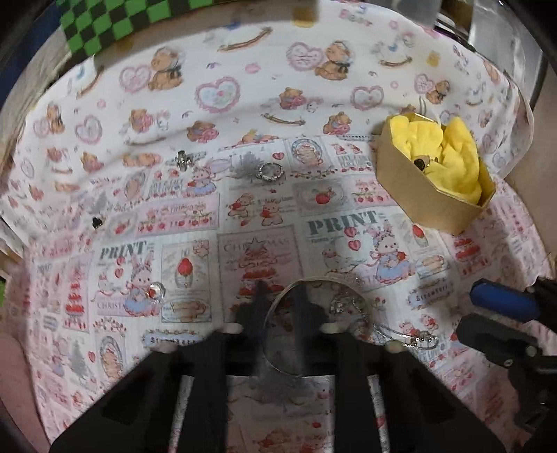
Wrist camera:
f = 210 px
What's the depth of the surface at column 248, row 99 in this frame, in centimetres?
15.0

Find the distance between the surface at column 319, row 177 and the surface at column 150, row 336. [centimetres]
17.5

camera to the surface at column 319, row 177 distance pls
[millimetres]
172

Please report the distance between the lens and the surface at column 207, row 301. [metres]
0.123

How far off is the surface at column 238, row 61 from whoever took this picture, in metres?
0.119

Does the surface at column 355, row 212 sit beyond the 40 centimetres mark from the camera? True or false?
false

